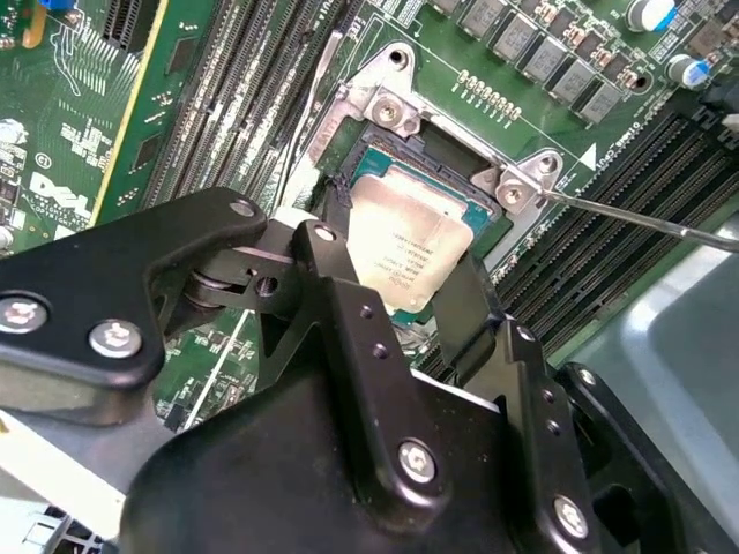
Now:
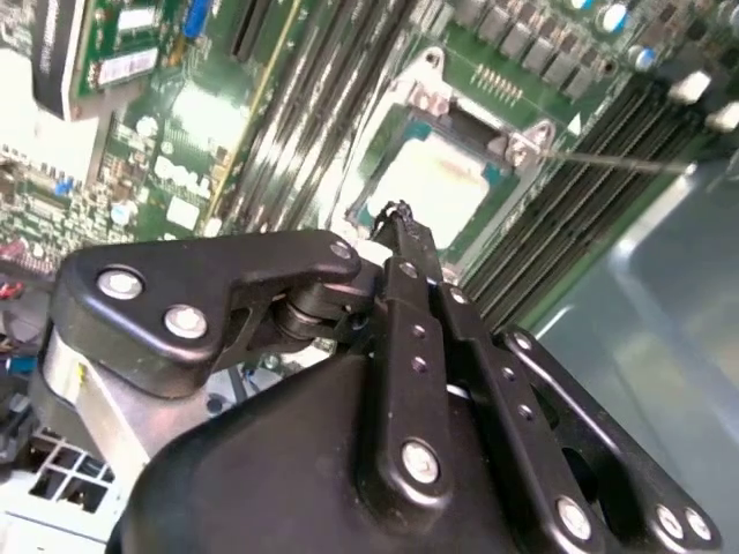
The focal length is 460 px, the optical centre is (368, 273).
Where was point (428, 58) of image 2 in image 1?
[393, 56]
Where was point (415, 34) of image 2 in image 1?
[375, 20]
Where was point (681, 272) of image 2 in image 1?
[725, 366]
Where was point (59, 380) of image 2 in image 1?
out of view
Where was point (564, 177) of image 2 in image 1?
[570, 223]
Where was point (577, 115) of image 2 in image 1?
[593, 146]
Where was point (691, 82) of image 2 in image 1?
out of view
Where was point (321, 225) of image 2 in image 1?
hidden
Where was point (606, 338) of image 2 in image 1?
hidden
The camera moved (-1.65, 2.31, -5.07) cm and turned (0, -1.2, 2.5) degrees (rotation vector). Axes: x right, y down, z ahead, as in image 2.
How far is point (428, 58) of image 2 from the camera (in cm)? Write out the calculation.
Same point in image 1: (393, 56)
Lens distortion: small
Corrected for the turn = (393, 56) rotated by (0, 1.2, -2.5) degrees = (393, 55)
Parallax in x = 393 - 428 = -35 px
Pixels from centre = 393 - 368 = 25 px
Depth = (focal length * move right - pixels from centre * move ahead) / parallax = (460 * (-1.65) - 25 * (-5.07)) / (-35) = (-759 - (-126.75)) / (-35) = -632.25 / (-35) = 18.1 cm
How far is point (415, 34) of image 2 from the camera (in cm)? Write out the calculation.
Same point in image 1: (375, 20)
Lens distortion: small
Corrected for the turn = (375, 20) rotated by (0, 1.2, -2.5) degrees = (374, 20)
Parallax in x = 374 - 415 = -41 px
Pixels from centre = 374 - 368 = 6 px
Depth = (focal length * move right - pixels from centre * move ahead) / parallax = (460 * (-1.65) - 6 * (-5.07)) / (-41) = (-759 - (-30.42)) / (-41) = -728.58 / (-41) = 17.8 cm
